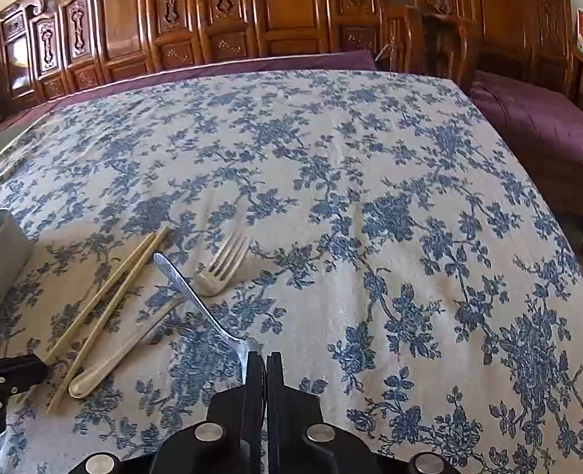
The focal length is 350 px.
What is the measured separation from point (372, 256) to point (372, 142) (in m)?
0.189

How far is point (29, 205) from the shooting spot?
0.381 metres

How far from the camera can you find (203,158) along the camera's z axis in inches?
15.67

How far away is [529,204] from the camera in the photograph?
0.311 m

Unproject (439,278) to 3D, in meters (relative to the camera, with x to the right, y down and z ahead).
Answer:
(0.113, 0.029, 0.247)

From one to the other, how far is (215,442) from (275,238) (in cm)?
22.4

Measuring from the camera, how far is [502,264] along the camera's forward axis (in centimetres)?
25.4

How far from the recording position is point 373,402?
0.183 meters

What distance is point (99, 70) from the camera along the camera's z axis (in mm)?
1257

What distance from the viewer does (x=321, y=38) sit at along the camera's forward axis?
112.2cm

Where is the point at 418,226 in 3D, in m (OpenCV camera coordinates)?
(0.111, -0.011, 0.291)

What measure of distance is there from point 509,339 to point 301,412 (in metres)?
0.195

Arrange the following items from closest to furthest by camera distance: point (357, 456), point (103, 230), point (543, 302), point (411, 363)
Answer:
point (357, 456)
point (411, 363)
point (543, 302)
point (103, 230)

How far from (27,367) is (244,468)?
0.210 m

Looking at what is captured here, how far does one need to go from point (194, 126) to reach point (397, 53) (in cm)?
64.7

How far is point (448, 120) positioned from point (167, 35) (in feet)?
3.920

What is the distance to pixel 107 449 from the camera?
0.162 meters

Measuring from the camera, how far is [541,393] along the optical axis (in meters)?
0.170

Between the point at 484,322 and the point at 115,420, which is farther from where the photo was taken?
the point at 484,322

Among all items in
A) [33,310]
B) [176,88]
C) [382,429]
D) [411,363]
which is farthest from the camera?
[176,88]

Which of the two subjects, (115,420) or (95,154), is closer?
(115,420)

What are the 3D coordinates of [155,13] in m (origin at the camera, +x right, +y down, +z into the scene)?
(-0.518, -0.929, 1.121)

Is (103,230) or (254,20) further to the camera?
(254,20)
